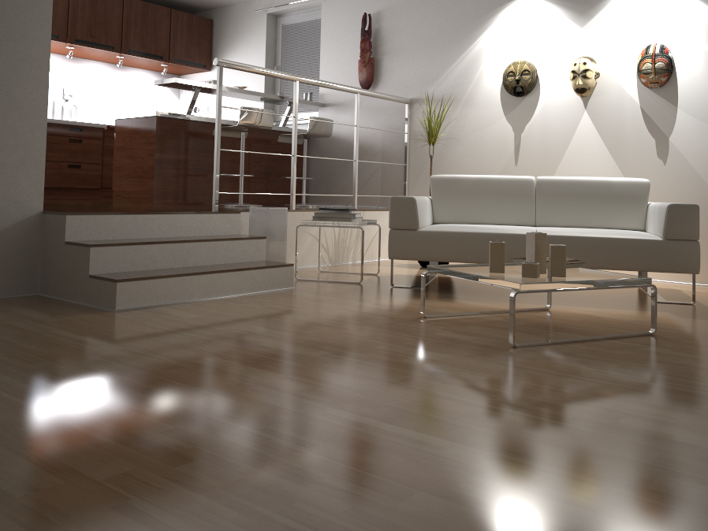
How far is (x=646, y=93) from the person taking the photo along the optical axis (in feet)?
16.5

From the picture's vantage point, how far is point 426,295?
13.5ft

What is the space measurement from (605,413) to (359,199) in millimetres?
5012

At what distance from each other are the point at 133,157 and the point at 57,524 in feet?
16.6

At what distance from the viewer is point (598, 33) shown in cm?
521

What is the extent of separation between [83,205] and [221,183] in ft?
4.93

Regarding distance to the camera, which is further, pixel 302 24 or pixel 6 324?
pixel 302 24

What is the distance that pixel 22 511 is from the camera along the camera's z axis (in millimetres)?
1333

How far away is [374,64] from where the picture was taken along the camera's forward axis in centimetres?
656

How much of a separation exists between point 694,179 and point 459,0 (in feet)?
8.35

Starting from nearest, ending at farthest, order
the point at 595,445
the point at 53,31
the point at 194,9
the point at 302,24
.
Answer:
1. the point at 595,445
2. the point at 53,31
3. the point at 302,24
4. the point at 194,9

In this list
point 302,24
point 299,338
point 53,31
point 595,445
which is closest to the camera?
point 595,445

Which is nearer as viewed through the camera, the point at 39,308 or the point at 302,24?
the point at 39,308

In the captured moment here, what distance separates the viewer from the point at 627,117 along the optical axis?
5.14m

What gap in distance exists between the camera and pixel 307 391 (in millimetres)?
2130

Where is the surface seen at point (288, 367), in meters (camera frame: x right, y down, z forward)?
(-0.22, 0.34, 2.40)

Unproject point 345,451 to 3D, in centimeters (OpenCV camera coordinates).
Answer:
(-2, 42, 166)

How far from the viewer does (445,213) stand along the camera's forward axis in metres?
4.79

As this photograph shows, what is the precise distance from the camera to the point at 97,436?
1.72 metres

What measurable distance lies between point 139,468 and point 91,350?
116cm

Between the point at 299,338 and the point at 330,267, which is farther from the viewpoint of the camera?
the point at 330,267

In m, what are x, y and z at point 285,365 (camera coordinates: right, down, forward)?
(-0.23, 0.33, 2.42)

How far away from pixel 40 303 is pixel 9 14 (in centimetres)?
152
